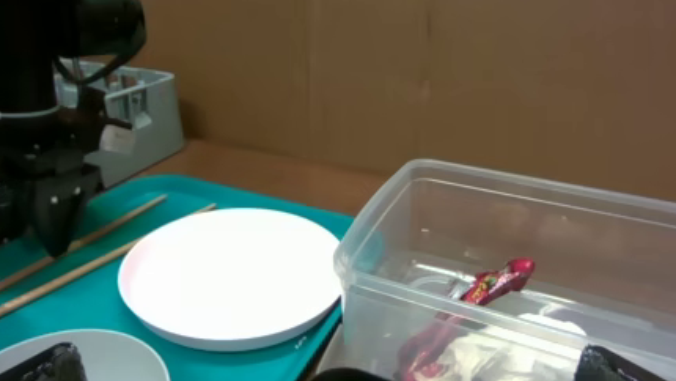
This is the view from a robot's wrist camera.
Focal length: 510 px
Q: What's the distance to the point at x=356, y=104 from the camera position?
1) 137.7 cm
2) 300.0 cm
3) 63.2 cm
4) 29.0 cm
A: 3
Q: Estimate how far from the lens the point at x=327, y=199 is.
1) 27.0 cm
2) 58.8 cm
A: 2
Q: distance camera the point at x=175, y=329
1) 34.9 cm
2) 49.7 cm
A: 1
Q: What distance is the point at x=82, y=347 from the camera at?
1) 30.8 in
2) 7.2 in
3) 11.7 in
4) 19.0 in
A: 3
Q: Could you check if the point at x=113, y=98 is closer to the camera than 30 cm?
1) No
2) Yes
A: 1
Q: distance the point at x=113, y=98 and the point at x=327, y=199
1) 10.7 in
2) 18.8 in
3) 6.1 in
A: 1
